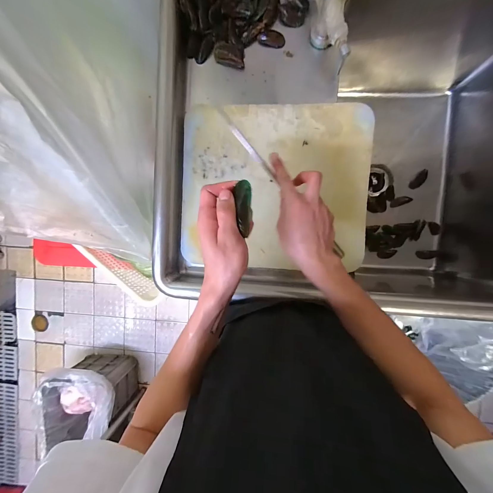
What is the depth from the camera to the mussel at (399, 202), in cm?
82.8
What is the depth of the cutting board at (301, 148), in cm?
51.5
